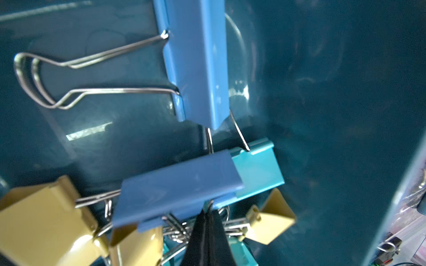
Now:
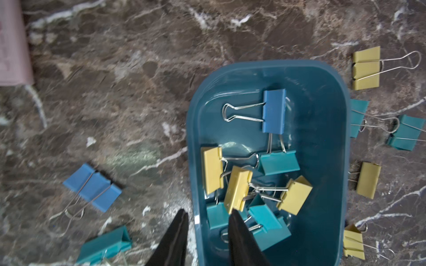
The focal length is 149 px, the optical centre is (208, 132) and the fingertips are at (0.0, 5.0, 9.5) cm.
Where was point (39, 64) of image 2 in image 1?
out of view
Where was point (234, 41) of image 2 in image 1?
out of view
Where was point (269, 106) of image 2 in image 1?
[181, 47]
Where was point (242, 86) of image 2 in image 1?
out of view
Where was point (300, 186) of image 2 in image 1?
[273, 218]
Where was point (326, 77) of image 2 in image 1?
out of view
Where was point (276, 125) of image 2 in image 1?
[207, 108]
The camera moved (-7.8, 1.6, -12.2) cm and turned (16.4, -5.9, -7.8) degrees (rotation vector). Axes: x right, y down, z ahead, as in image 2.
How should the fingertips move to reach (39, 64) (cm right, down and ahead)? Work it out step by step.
Same point in image 1: out of view, so can't triangulate
Depth by eye ≈ 14.9 cm
Right of the camera ≈ -16.8 cm
Down from the camera ≈ -6.5 cm
Offset = (right, down, depth) − fingertips = (-16.8, -6.5, 14.9) − (0.0, 5.0, 9.5) = (-16.8, -11.5, 5.4) cm
Is that point where the fingertips would close? no
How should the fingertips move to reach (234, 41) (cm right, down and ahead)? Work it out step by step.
Same point in image 1: out of view, so can't triangulate
Depth by eye ≈ 18.1 cm
Right of the camera ≈ 3.2 cm
Down from the camera ≈ -10.4 cm
Offset = (right, down, depth) − fingertips = (3.2, -10.4, 18.1) − (0.0, 5.0, 9.5) = (3.2, -15.4, 8.6) cm
Is that point where the fingertips would close? no
